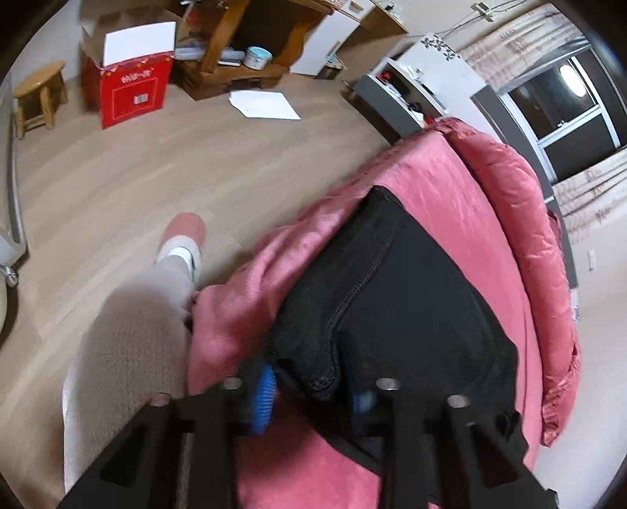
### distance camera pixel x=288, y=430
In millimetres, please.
116 mm

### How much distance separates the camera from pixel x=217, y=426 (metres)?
0.055 m

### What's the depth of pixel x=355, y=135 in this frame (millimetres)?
1189 mm

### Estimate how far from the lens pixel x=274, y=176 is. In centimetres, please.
77.6 cm

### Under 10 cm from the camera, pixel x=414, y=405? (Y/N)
Y

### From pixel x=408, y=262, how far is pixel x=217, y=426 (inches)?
6.7 in

